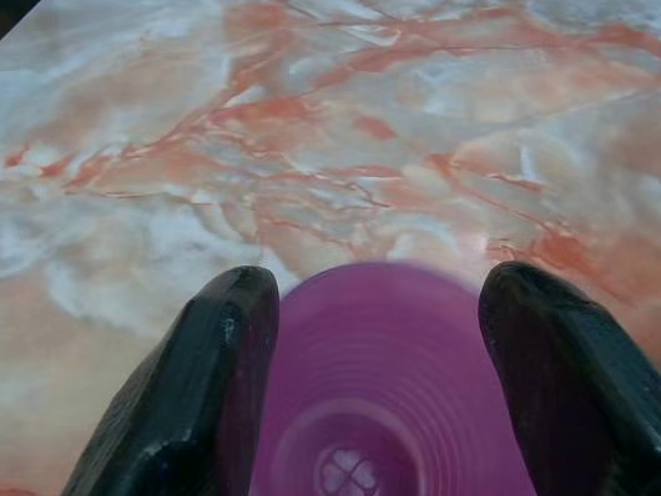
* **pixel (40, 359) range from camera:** 7.9 in.
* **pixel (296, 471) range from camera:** 7.0 in.
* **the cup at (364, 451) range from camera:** 7.2 in.
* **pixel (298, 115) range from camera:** 12.1 in.
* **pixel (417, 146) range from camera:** 11.6 in.
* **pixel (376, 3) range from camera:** 16.1 in.
